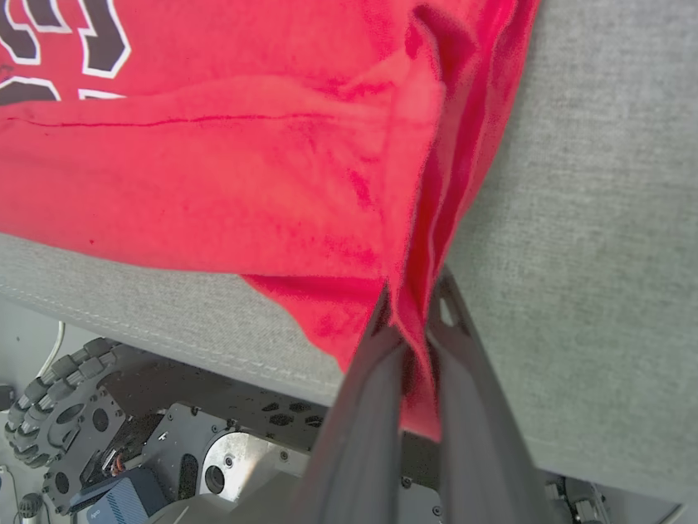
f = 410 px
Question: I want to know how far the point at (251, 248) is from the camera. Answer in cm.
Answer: Approx. 14.2 cm

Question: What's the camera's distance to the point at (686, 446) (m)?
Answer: Approx. 0.098 m

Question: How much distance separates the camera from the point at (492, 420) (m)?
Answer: Approx. 0.061 m

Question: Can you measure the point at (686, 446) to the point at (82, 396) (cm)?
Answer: Approx. 57.7 cm

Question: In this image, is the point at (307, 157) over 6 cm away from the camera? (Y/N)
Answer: Y

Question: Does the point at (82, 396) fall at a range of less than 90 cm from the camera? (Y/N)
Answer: Y

